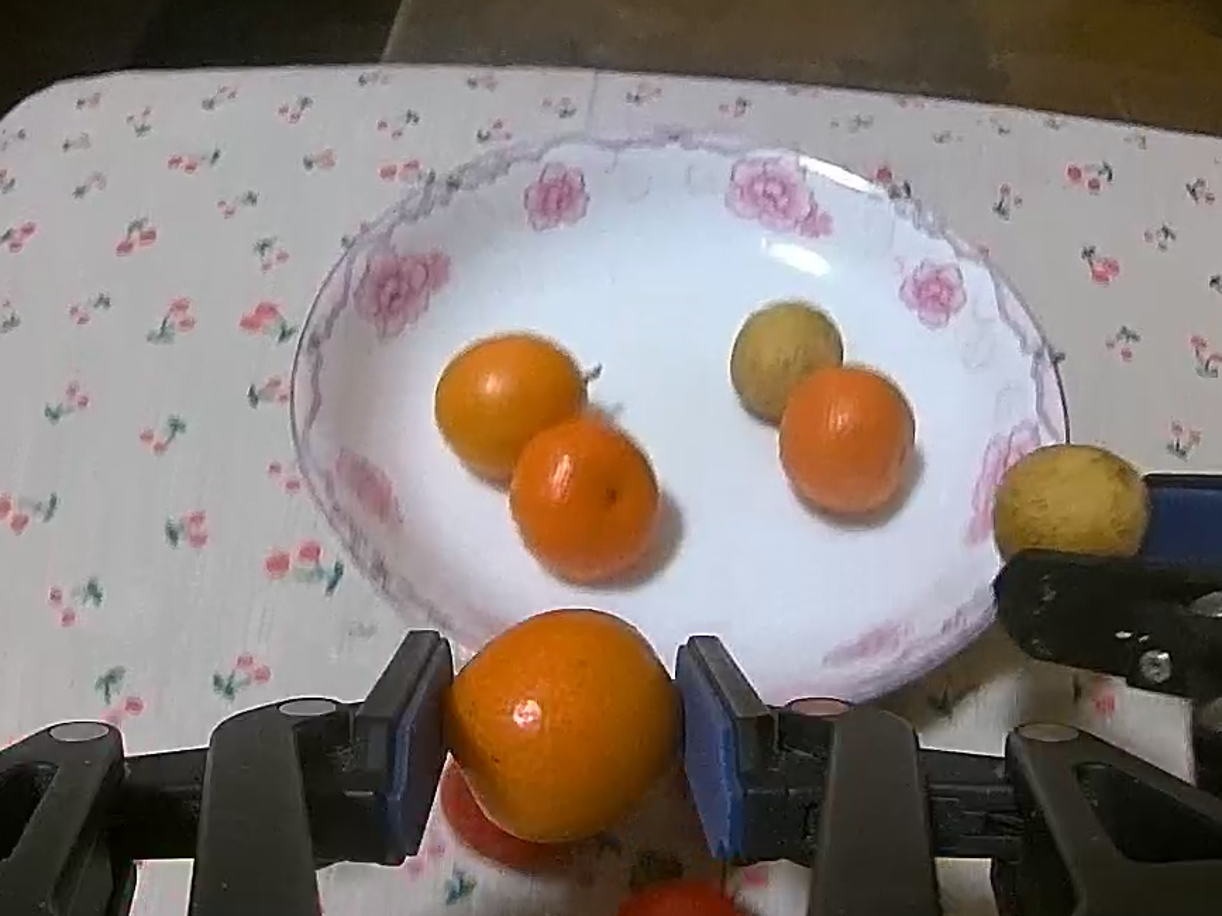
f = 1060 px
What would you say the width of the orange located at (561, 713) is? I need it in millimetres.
31

